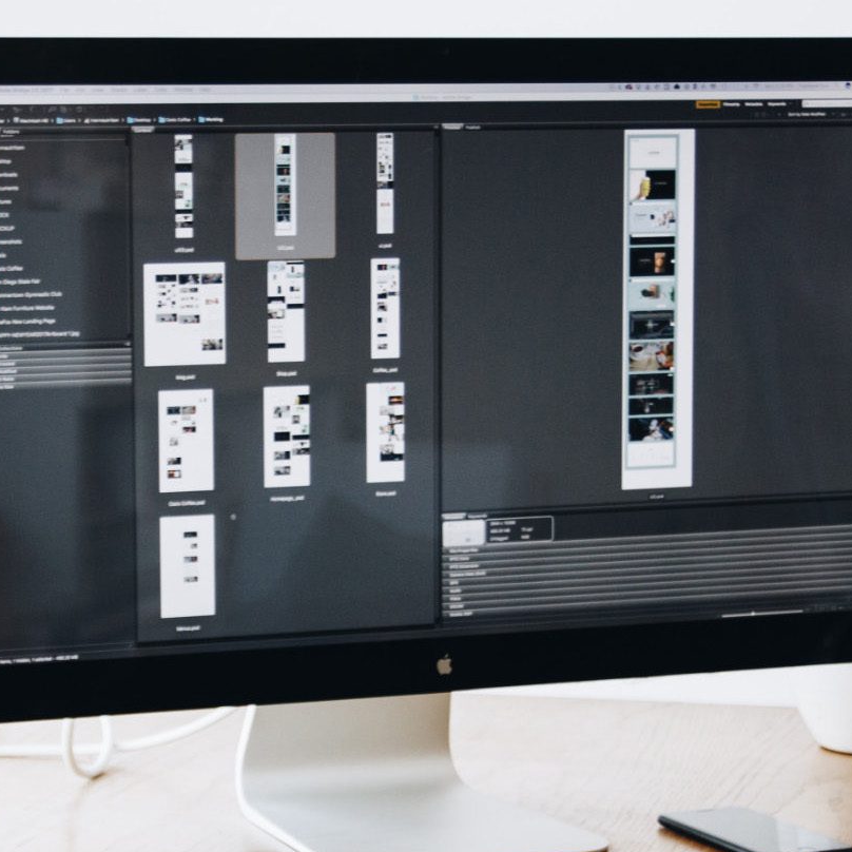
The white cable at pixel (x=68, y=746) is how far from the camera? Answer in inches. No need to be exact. 56 in
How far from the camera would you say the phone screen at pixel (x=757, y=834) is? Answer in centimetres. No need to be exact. 131 cm
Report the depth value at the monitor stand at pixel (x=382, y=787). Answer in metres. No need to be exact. 1.37 m
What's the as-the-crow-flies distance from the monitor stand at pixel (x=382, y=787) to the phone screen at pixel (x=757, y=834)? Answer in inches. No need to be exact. 8 in
